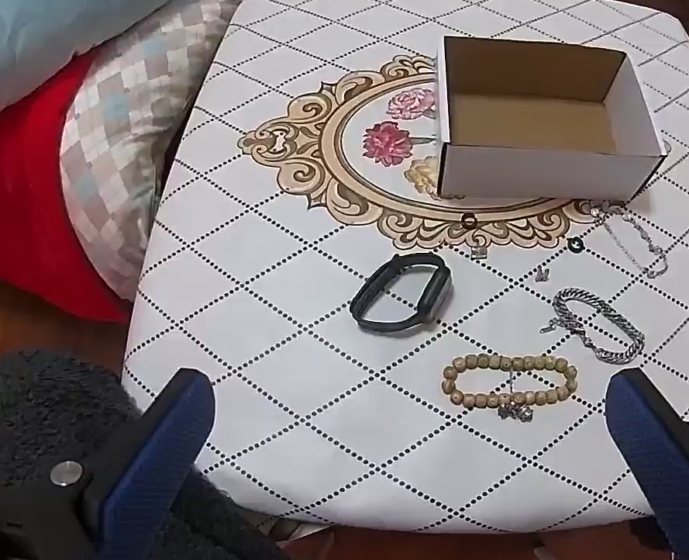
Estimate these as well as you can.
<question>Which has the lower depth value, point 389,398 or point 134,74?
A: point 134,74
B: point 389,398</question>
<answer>B</answer>
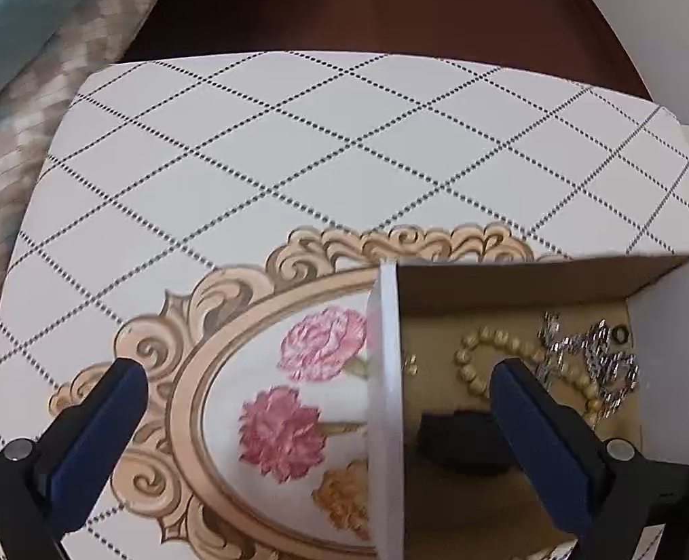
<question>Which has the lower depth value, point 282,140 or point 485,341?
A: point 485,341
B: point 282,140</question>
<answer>A</answer>
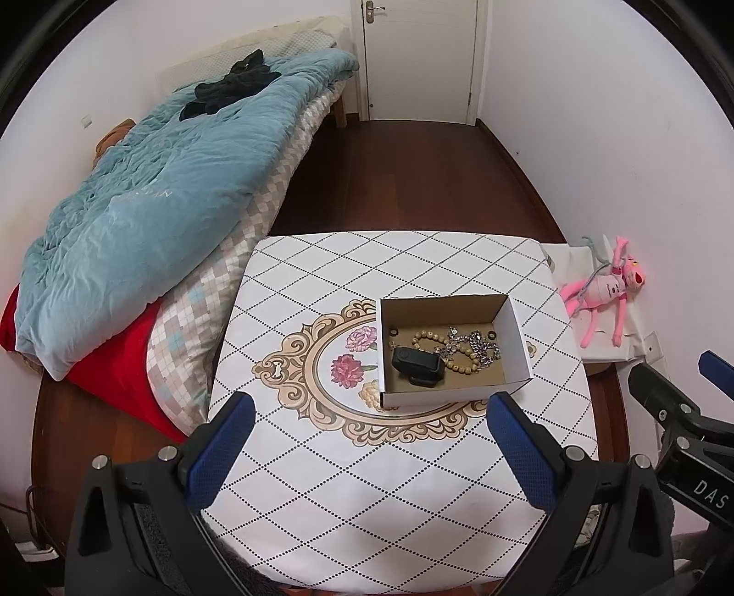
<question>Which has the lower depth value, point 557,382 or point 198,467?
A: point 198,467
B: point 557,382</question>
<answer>A</answer>
